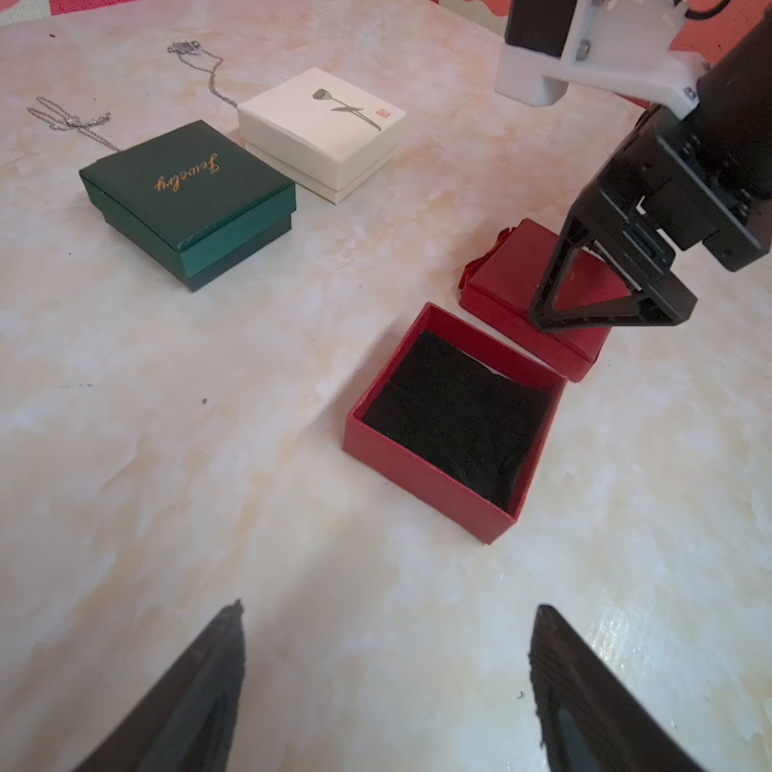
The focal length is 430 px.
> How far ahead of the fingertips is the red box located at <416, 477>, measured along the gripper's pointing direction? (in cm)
Around 9.1 cm
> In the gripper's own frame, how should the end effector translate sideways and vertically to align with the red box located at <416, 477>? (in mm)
11 mm right; 37 mm down
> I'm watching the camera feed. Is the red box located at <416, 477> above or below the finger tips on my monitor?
Above
